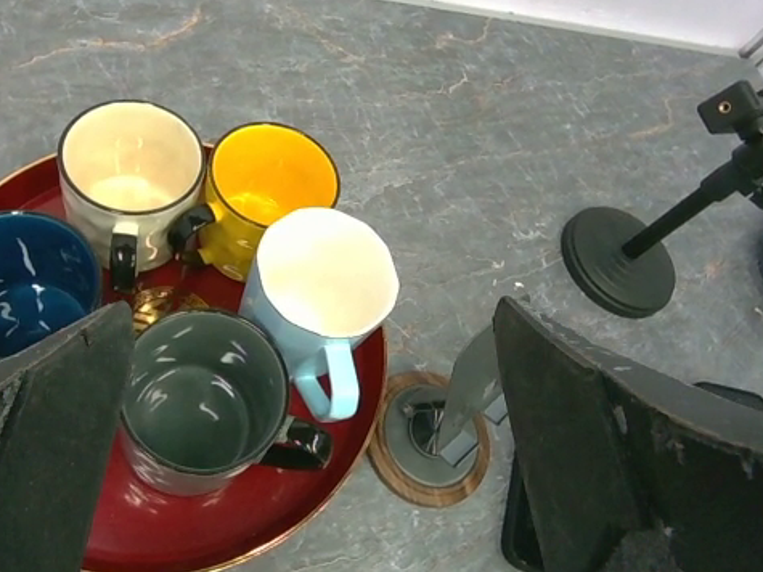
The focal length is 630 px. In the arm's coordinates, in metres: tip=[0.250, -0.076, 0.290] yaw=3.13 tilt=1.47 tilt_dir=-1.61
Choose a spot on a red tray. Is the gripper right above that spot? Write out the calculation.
Red tray: pixel (148, 535)
Spot straight below the gripper: (191, 517)
Offset right in the image ~ -0.023 m
Offset up in the image ~ -0.010 m
Image right, in the arm's axes = (cos(yaw), sin(yaw)) = (cos(3.13), sin(3.13)) = (-1.000, 0.012)
Image up, in the arm's axes = (-sin(yaw), cos(yaw)) = (-0.012, -1.000)
Move = offset right * image right + offset up * image up = -0.023 * (-1.000, 0.012) + (-0.010) * (-0.012, -1.000) = (0.023, 0.010) m
New position = tip + move = (0.250, -0.076) + (0.023, 0.010) = (0.273, -0.066) m
Distance to move = sqrt(0.023**2 + 0.010**2) = 0.025 m
Lined up (within 0.02 m)? 0.025 >= 0.02, so no
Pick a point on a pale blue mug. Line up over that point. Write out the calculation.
Pale blue mug: pixel (320, 290)
Spot straight below the gripper: (191, 517)
Offset right in the image ~ 0.049 m
Offset up in the image ~ 0.104 m
Image right, in the arm's axes = (cos(yaw), sin(yaw)) = (cos(3.13), sin(3.13)) = (-1.000, 0.012)
Image up, in the arm's axes = (-sin(yaw), cos(yaw)) = (-0.012, -1.000)
Move = offset right * image right + offset up * image up = 0.049 * (-1.000, 0.012) + 0.104 * (-0.012, -1.000) = (-0.050, -0.103) m
New position = tip + move = (0.250, -0.076) + (-0.050, -0.103) = (0.200, -0.179) m
Distance to move = sqrt((-0.050)**2 + (-0.103)**2) = 0.114 m
Lined up to begin with (within 0.02 m)? 0.114 >= 0.02, so no
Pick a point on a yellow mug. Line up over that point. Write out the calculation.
Yellow mug: pixel (270, 171)
Spot straight below the gripper: (191, 517)
Offset right in the image ~ 0.027 m
Offset up in the image ~ 0.227 m
Image right, in the arm's axes = (cos(yaw), sin(yaw)) = (cos(3.13), sin(3.13)) = (-1.000, 0.012)
Image up, in the arm's axes = (-sin(yaw), cos(yaw)) = (-0.012, -1.000)
Move = offset right * image right + offset up * image up = 0.027 * (-1.000, 0.012) + 0.227 * (-0.012, -1.000) = (-0.030, -0.227) m
New position = tip + move = (0.250, -0.076) + (-0.030, -0.227) = (0.220, -0.303) m
Distance to move = sqrt((-0.030)**2 + (-0.227)**2) = 0.229 m
Lined up to begin with (within 0.02 m)? 0.229 >= 0.02, so no
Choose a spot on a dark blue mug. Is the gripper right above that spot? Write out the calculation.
Dark blue mug: pixel (13, 275)
Spot straight below the gripper: (191, 517)
Offset right in the image ~ -0.122 m
Offset up in the image ~ 0.121 m
Image right, in the arm's axes = (cos(yaw), sin(yaw)) = (cos(3.13), sin(3.13)) = (-1.000, 0.012)
Image up, in the arm's axes = (-sin(yaw), cos(yaw)) = (-0.012, -1.000)
Move = offset right * image right + offset up * image up = -0.122 * (-1.000, 0.012) + 0.121 * (-0.012, -1.000) = (0.121, -0.122) m
New position = tip + move = (0.250, -0.076) + (0.121, -0.122) = (0.371, -0.198) m
Distance to move = sqrt(0.121**2 + (-0.122)**2) = 0.172 m
Lined up (within 0.02 m)? 0.172 >= 0.02, so no
